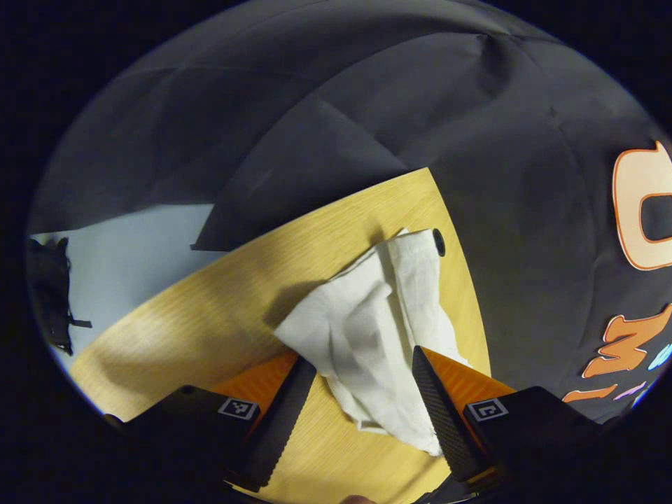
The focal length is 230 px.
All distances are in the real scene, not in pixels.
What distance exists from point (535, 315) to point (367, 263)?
551 millimetres

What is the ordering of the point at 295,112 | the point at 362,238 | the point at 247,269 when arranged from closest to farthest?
the point at 247,269 → the point at 362,238 → the point at 295,112

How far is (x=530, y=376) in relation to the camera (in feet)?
1.509

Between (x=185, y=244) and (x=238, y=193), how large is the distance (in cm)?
41.7

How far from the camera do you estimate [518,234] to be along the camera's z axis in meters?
0.363

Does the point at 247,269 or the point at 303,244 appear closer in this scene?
the point at 247,269

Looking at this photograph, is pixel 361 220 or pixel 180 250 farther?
pixel 180 250

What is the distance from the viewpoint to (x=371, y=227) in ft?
0.811

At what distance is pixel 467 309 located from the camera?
441 mm

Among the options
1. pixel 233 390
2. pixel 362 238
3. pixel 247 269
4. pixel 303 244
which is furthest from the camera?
pixel 362 238

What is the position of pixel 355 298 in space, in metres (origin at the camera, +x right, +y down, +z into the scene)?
(0.015, 0.043, 0.178)

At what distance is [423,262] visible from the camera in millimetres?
193

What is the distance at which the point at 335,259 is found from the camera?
0.650 feet

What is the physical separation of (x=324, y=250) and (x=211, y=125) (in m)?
0.351

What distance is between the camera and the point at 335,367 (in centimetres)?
14.3

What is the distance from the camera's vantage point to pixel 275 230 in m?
0.162

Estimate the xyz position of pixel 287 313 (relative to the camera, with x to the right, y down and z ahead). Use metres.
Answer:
(-0.035, 0.048, 0.150)

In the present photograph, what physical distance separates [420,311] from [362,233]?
108 mm

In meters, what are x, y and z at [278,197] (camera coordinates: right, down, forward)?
(-0.146, -0.152, 0.530)

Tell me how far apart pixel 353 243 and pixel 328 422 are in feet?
0.626

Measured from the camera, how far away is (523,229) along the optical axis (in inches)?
13.76

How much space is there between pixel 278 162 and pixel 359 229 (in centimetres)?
30.4

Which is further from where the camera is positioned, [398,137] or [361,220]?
[398,137]
